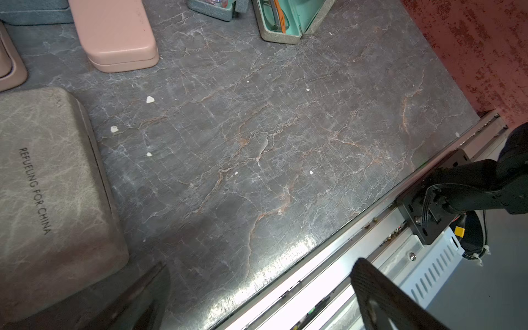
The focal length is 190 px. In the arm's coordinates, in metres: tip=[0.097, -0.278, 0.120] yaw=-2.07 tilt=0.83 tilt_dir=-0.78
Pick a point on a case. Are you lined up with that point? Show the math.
Case: pixel (305, 13)
Where the gripper would land if lowered vertically: (231, 248)
Offset right in the picture ≈ 0.100 m
Offset up in the picture ≈ 0.331 m
Picture right, in the arm's axes = (cos(yaw), sin(yaw)) = (cos(-2.07), sin(-2.07)) = (-0.479, -0.878)
Picture up, in the arm's axes = (-sin(yaw), cos(yaw)) = (0.878, -0.479)
Move = offset right · picture right + offset up · picture up = 0.100 · (-0.479, -0.878) + 0.331 · (0.878, -0.479) = (0.243, -0.246) m
Goal = tip + move = (0.097, -0.278) + (0.243, -0.246) = (0.340, -0.524) m
Distance to move = √(0.243² + (-0.246)²) = 0.346 m
Lined up (within 0.02 m)? 0.346 ≥ 0.02, so no
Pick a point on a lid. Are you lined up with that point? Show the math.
Lid: pixel (112, 25)
Where the gripper would land if lowered vertically: (231, 248)
Offset right in the picture ≈ -0.140 m
Offset up in the picture ≈ 0.211 m
Picture right, in the arm's axes = (cos(yaw), sin(yaw)) = (cos(-2.07), sin(-2.07)) = (-0.479, -0.878)
Picture up, in the arm's axes = (-sin(yaw), cos(yaw)) = (0.878, -0.479)
Move = offset right · picture right + offset up · picture up = -0.140 · (-0.479, -0.878) + 0.211 · (0.878, -0.479) = (0.252, 0.022) m
Goal = tip + move = (0.097, -0.278) + (0.252, 0.022) = (0.349, -0.256) m
Distance to move = √(0.252² + 0.022²) = 0.253 m
Lined up (within 0.02 m)? 0.253 ≥ 0.02, so no
